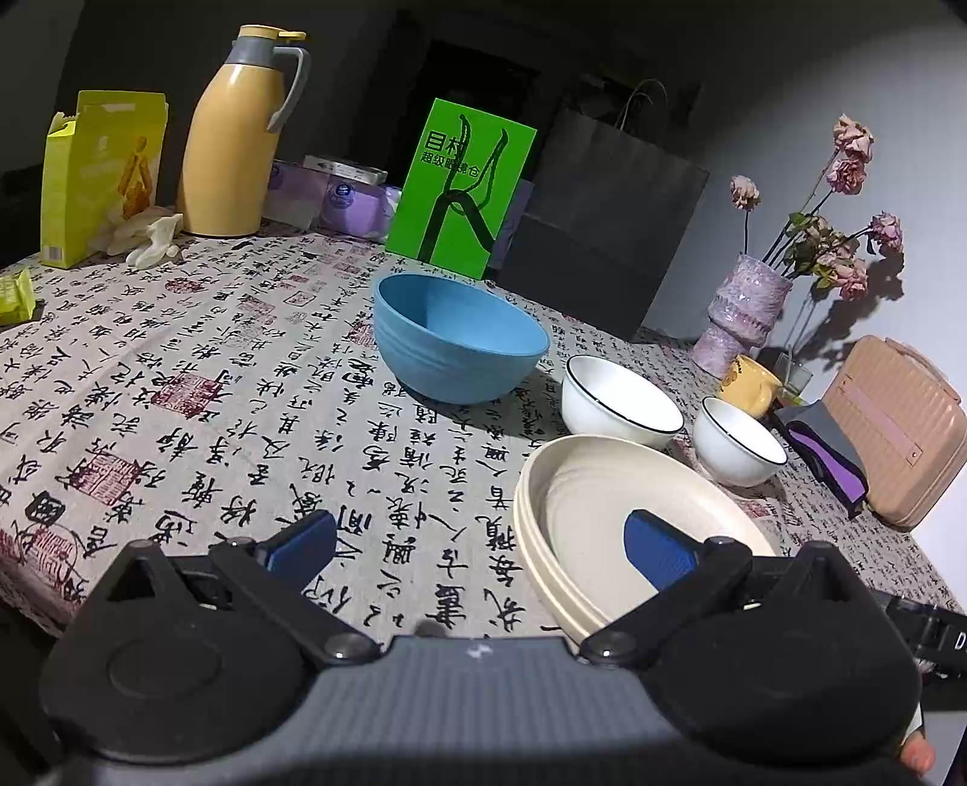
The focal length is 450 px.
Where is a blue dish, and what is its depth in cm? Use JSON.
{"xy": [424, 345], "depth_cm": 31.2}
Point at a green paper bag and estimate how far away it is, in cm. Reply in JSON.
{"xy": [471, 154], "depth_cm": 64.7}
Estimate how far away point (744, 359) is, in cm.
70.7
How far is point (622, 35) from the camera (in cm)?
281.6
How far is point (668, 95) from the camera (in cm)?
221.3
